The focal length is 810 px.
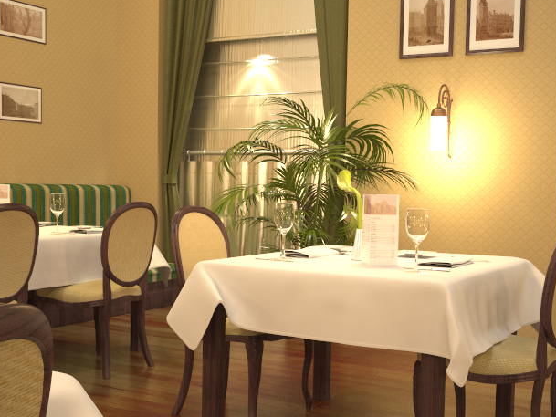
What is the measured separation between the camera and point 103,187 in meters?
7.16

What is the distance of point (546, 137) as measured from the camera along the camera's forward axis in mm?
5513

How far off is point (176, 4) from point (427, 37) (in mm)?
2399

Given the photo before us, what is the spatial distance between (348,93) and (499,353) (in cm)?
371

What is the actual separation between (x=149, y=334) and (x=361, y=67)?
2554 mm

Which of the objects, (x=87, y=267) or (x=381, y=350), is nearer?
(x=87, y=267)

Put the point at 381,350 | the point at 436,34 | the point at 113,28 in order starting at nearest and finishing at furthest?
the point at 381,350
the point at 436,34
the point at 113,28

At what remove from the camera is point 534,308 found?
3.40 meters

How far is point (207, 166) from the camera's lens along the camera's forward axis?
723 centimetres

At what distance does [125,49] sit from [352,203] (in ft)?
9.18

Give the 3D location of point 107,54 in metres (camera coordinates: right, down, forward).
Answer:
(-1.54, -1.39, 7.38)

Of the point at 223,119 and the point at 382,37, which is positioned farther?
the point at 223,119

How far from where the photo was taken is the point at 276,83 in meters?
6.90

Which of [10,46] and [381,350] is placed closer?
[381,350]

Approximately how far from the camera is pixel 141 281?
462 centimetres

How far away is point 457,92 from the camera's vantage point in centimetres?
583

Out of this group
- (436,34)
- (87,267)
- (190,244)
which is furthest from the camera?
(436,34)

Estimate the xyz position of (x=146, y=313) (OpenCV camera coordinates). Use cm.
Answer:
(-106, 85, 653)

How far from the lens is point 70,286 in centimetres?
447

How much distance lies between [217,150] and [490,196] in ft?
8.46

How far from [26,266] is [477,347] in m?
2.24

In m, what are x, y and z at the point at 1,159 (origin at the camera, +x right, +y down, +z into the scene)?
(-2.16, -0.38, 6.41)

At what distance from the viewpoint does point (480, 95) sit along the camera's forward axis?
5748 mm
